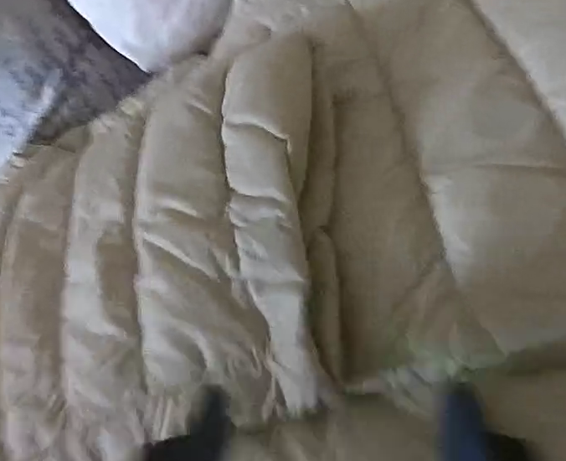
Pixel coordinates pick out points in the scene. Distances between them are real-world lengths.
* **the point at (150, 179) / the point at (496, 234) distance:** 12 centimetres
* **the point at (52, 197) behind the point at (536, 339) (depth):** 15 centimetres
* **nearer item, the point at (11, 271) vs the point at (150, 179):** The point at (150, 179)
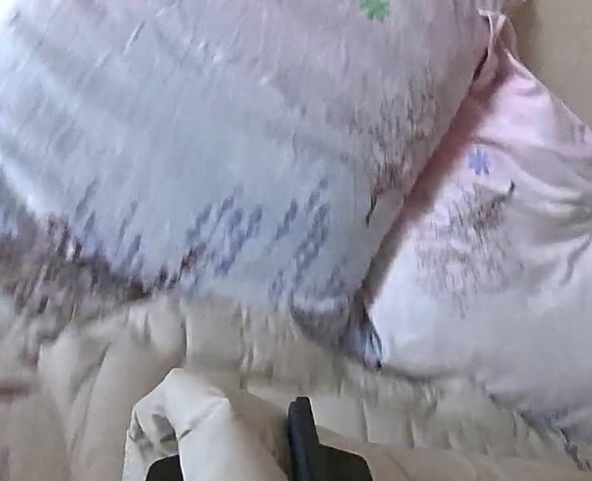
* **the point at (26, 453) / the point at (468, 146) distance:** 43 centimetres
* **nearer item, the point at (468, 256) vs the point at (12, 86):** The point at (12, 86)
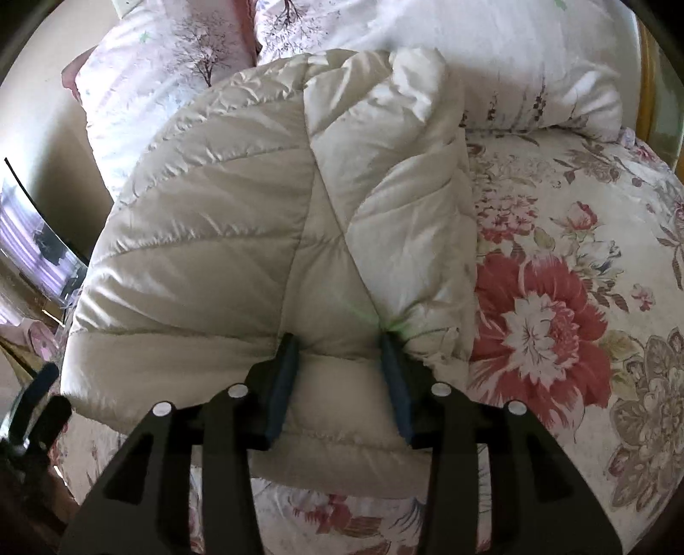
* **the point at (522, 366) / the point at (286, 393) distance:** 12 centimetres
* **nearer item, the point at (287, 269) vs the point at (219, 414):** The point at (219, 414)
